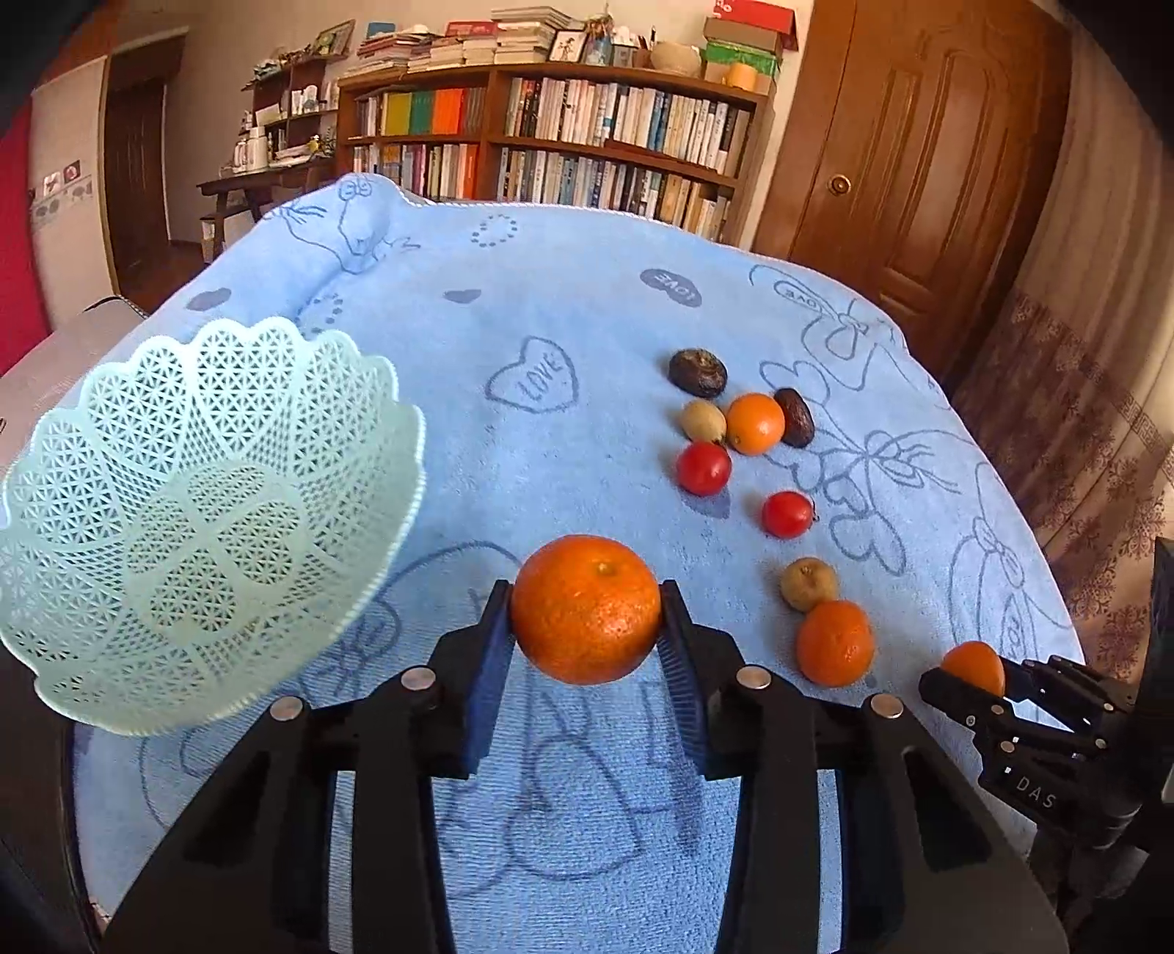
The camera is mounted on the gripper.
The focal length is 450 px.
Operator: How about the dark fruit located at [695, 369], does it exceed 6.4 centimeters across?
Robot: no
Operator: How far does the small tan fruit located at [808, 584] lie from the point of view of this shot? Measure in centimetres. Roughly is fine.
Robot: 18
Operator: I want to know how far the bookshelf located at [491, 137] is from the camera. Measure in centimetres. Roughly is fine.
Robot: 112
